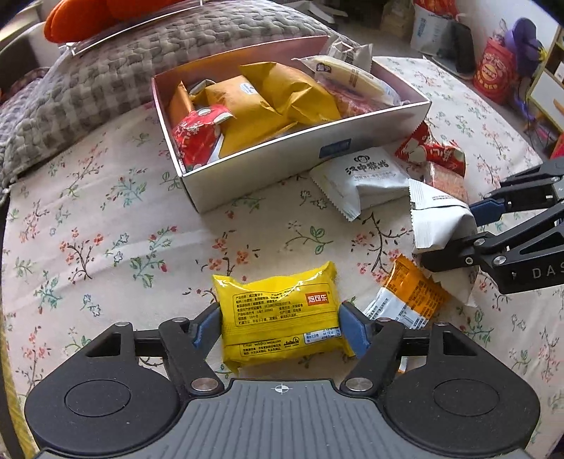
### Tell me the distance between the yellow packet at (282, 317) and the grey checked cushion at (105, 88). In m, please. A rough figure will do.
0.35 metres

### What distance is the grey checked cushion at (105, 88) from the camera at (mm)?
237 millimetres

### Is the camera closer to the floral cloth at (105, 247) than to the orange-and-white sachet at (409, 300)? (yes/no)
no

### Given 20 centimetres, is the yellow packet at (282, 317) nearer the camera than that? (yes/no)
yes

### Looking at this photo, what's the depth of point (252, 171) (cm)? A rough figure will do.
19 centimetres

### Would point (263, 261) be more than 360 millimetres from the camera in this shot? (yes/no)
no

